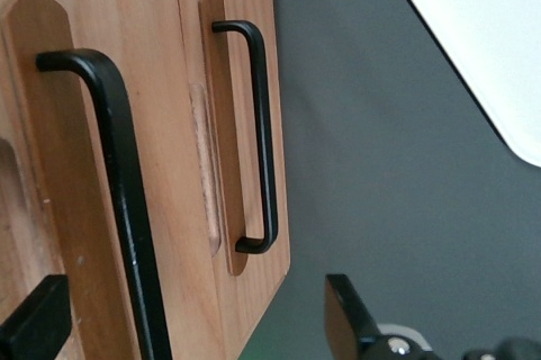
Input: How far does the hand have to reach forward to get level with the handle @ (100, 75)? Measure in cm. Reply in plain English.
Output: The forward offset of the handle @ (100, 75) from the gripper's fingertips along the gripper's axis is 0.9 centimeters.
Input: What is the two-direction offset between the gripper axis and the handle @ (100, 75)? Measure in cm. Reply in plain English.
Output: To line the gripper up with the handle @ (100, 75), it should move 3.3 centimeters to the left and 7.3 centimeters up.
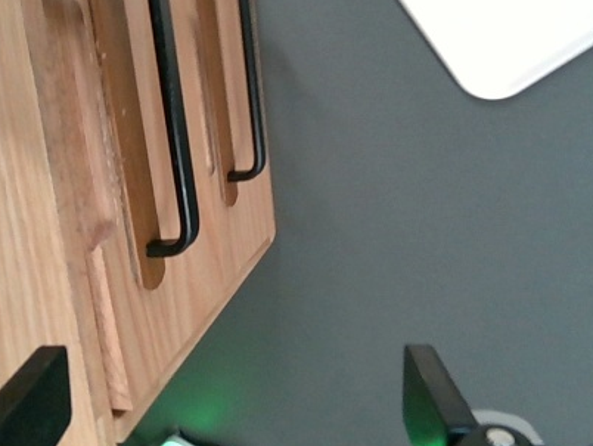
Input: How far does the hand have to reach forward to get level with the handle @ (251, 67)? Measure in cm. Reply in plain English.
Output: The forward offset of the handle @ (251, 67) from the gripper's fingertips along the gripper's axis is 29.2 centimeters.
